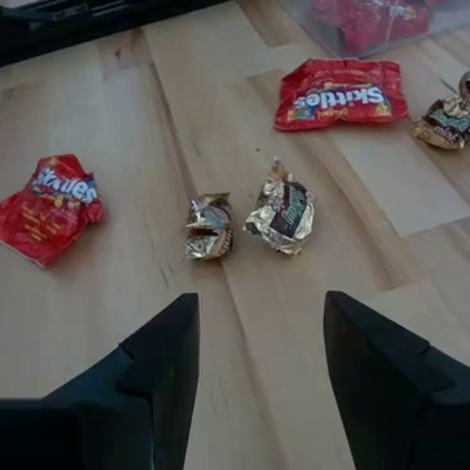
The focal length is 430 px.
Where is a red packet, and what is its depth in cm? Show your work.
Pixel: (45, 206)
Opposite edges: (9, 246), (89, 173)
Apparent size = sqrt((89 - 9)**2 + (246 - 173)**2) = 108 px
True size ~ 6.5 cm
Distance = focal length * true size / apparent size = 430 * 6.5 / 108 = 25.9 cm
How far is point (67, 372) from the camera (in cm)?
20.2
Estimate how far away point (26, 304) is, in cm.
23.1
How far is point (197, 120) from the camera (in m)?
0.30
